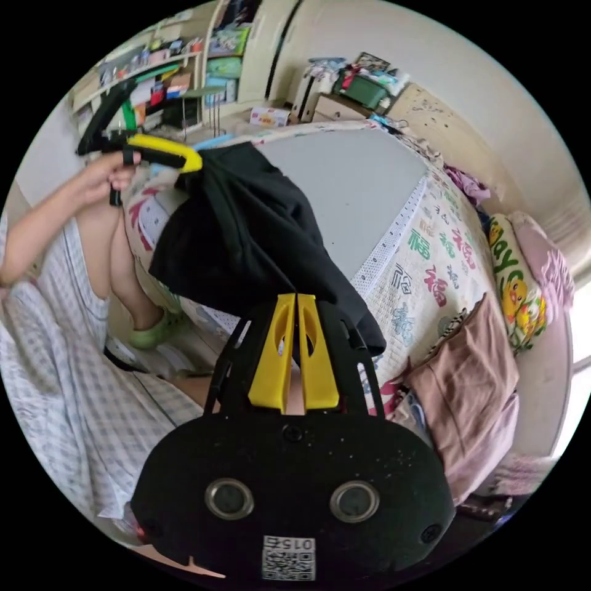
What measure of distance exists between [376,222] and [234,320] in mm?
406

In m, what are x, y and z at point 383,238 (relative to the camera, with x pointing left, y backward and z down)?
(-0.220, -0.384, -0.150)

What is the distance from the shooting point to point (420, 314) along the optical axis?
0.36m

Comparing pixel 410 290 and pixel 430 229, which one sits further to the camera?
pixel 430 229

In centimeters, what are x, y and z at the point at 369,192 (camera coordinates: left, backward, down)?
(-22.1, -42.9, -31.3)

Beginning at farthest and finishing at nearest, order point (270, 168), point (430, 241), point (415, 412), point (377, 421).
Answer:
1. point (430, 241)
2. point (270, 168)
3. point (415, 412)
4. point (377, 421)

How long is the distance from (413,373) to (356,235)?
1.040 ft

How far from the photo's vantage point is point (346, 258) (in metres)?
0.33

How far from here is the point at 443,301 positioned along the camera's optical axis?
0.39 metres

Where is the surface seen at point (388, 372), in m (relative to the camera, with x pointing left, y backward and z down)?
(-0.184, -0.295, 0.145)

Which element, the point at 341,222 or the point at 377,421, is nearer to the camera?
the point at 377,421

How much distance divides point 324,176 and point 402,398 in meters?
0.56

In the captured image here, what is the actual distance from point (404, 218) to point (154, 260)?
65.2 centimetres

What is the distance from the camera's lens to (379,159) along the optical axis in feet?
1.83

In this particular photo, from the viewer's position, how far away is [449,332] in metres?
0.35

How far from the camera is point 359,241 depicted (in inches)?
14.05

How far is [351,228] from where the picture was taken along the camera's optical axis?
14.26 inches

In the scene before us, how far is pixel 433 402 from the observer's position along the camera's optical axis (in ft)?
0.80

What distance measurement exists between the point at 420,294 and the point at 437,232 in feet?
1.15

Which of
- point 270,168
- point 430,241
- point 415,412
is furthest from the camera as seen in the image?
point 430,241

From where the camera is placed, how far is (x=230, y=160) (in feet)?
1.02

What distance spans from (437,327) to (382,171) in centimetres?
59.2

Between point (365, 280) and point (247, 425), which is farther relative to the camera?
point (365, 280)
